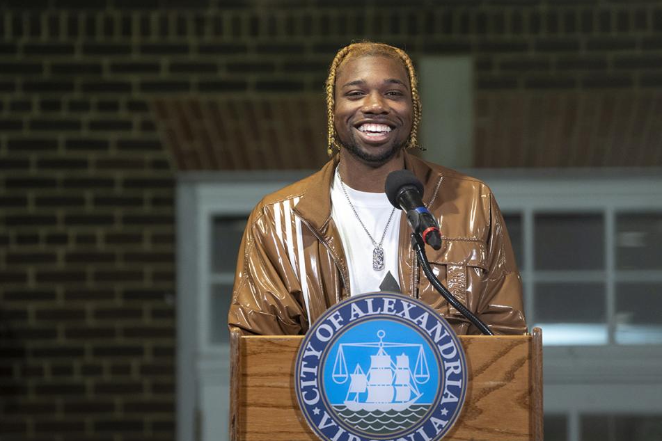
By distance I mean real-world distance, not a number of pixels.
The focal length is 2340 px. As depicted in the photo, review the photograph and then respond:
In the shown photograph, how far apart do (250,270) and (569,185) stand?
5840 mm

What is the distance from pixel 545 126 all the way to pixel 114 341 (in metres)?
2.20

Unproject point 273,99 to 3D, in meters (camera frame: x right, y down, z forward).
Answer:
(-0.27, -0.55, 10.76)

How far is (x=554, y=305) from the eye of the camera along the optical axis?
431 inches

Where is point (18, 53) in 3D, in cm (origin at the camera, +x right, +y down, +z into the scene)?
(-147, -78, 1100)

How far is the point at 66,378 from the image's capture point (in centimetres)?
1076

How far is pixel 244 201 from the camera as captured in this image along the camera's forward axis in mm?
11071

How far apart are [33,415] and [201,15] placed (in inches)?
79.0

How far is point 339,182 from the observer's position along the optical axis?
5555 millimetres

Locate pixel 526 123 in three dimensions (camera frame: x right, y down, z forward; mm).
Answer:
(891, -442, 10670)

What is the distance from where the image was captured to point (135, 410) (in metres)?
10.7

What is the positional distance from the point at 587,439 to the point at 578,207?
1.08 meters

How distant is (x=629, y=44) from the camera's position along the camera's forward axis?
10.7 metres

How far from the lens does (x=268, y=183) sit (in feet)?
36.1

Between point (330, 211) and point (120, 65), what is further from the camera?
point (120, 65)

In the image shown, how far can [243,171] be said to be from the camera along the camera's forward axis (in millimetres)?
10860

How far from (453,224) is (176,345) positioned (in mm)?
5703

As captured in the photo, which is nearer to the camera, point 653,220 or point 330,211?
point 330,211

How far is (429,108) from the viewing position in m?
10.8

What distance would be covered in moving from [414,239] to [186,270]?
653 cm
